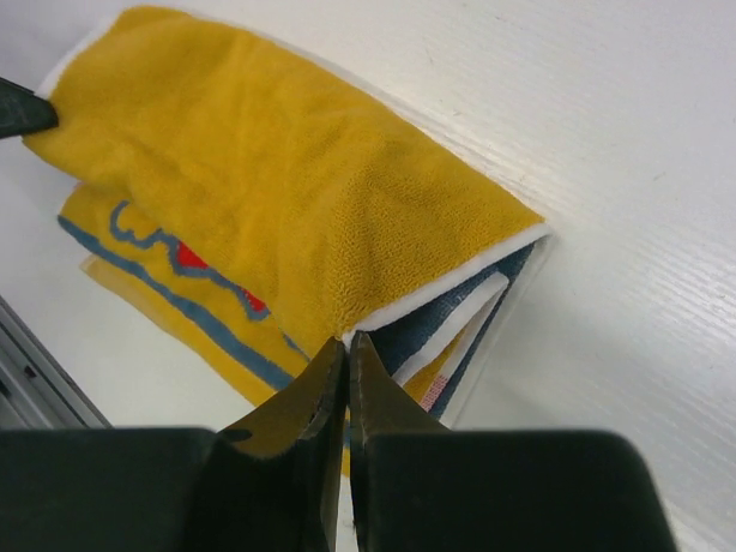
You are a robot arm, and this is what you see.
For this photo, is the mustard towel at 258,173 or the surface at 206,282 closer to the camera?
the mustard towel at 258,173
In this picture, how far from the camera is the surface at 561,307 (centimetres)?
about 19.3 centimetres
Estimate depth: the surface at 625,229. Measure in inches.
about 7.3 inches
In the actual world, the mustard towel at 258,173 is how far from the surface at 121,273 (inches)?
about 5.3 inches
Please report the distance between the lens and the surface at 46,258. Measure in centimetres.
about 34.0 centimetres
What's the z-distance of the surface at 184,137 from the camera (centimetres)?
about 23.2 centimetres
